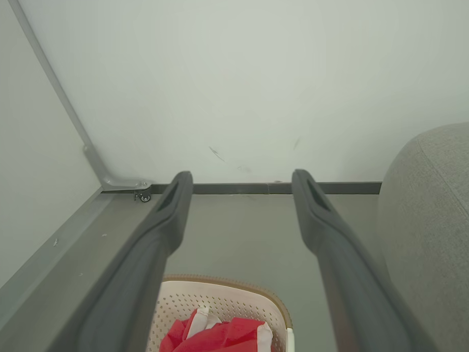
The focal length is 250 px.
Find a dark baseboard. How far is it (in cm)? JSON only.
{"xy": [333, 187], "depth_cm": 80.3}
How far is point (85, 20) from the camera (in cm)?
69.8
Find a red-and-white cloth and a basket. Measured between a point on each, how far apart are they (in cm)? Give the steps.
Red-and-white cloth: at (200, 334), depth ≈ 44.4 cm
Basket: at (234, 299), depth ≈ 48.7 cm
Gap across the image ≈ 7.4 cm
Depth gap = 48.7 - 44.4 = 4.3 cm
Total distance = √(gap across the image² + depth gap²) = √(7.4² + 4.3²) = 8.6 cm
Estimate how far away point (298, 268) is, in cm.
63.1
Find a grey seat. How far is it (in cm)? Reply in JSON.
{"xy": [466, 201], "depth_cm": 28.5}
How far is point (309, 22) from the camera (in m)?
0.569
